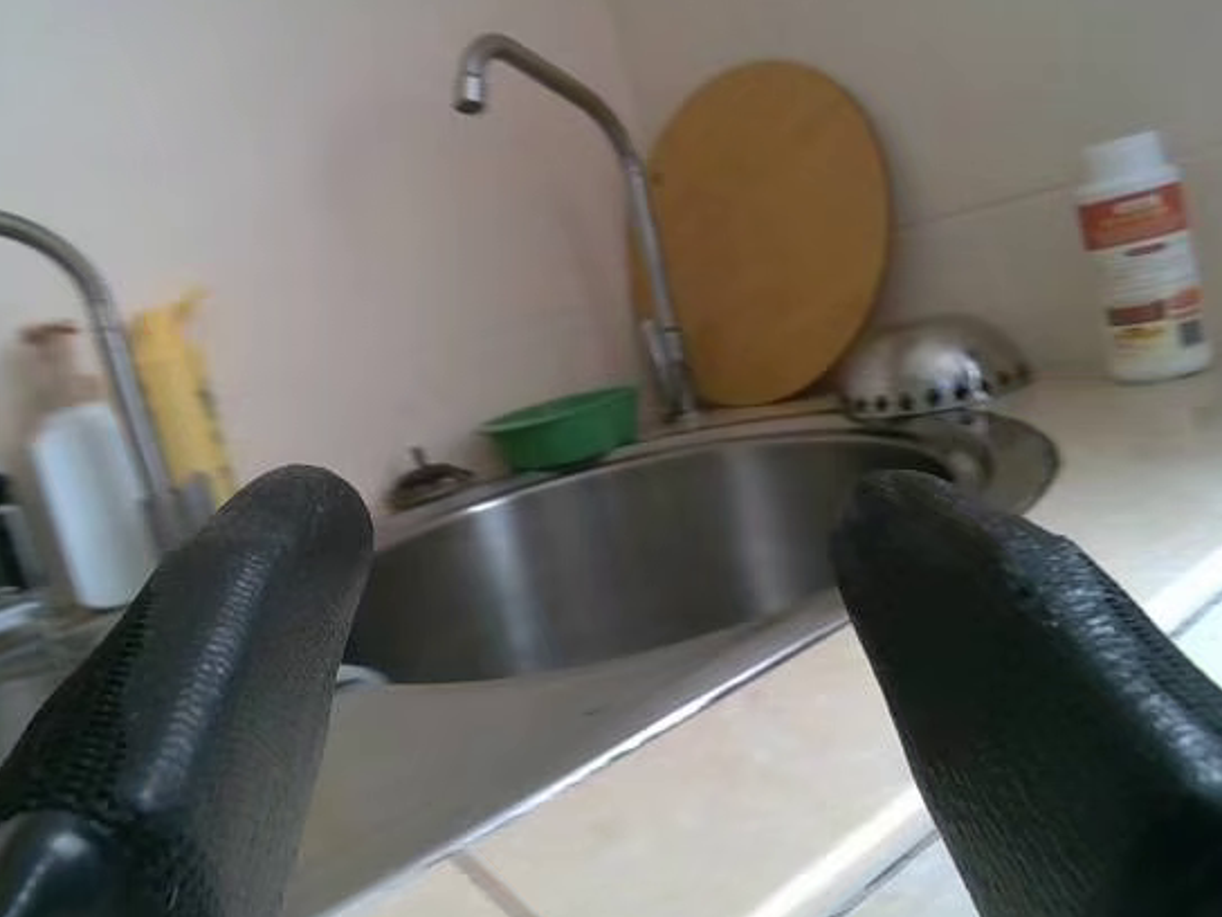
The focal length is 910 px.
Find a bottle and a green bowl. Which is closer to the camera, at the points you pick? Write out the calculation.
Bottle: at (1131, 198), depth: about 48.1 cm
Green bowl: at (571, 430), depth: about 70.2 cm
Comparison: 48.1 < 70.2
Closer to the camera: bottle
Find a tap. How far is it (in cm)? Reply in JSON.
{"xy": [472, 86], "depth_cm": 63.2}
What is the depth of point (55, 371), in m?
0.59
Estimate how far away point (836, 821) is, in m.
0.19
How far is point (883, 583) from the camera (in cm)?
8.3
